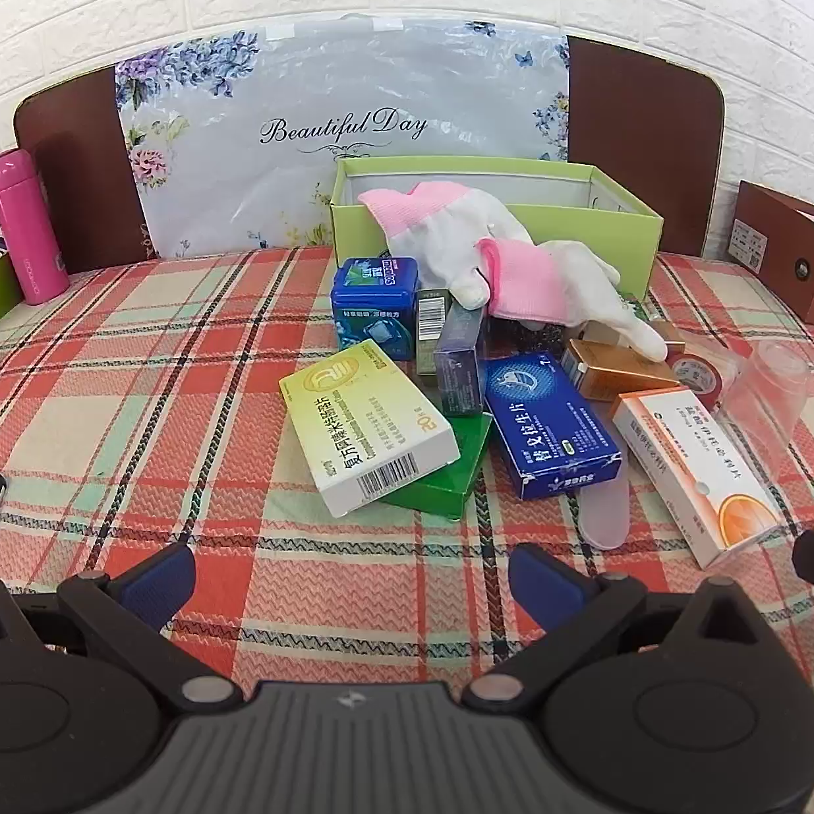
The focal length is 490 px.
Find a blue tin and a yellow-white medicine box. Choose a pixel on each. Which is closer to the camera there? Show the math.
Blue tin: at (374, 298), depth ≈ 30.4 cm
Yellow-white medicine box: at (368, 436), depth ≈ 22.5 cm
Depths: 22.5 < 30.4
Answer: yellow-white medicine box
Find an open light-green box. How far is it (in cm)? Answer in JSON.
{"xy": [588, 225], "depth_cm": 32.9}
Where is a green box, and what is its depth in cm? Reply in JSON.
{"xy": [443, 476], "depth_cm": 23.1}
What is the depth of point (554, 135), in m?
0.416
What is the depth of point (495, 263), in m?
0.304
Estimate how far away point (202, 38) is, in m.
0.371
